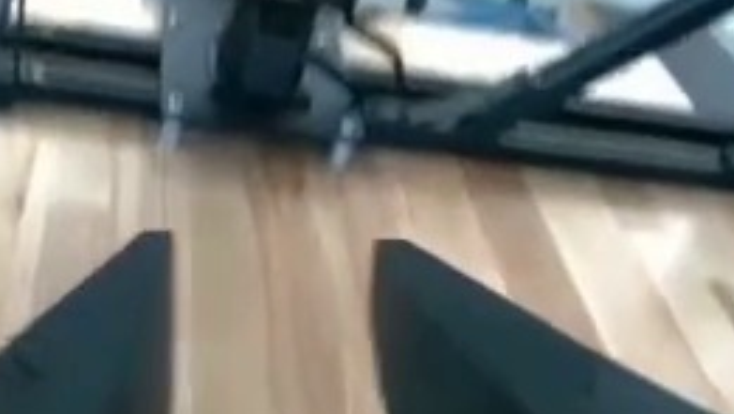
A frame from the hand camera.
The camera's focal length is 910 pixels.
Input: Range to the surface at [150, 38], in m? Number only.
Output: 0.594
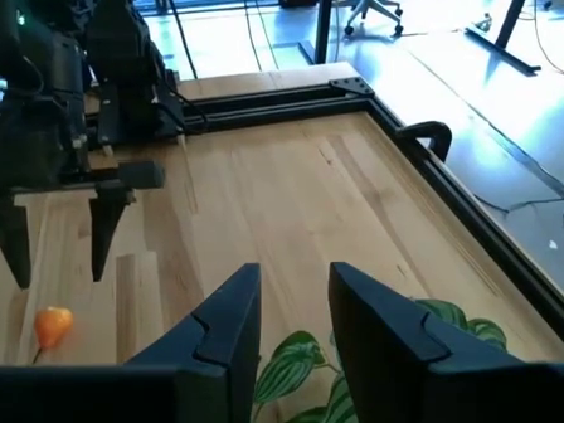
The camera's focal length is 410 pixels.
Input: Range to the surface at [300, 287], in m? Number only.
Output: 0.427
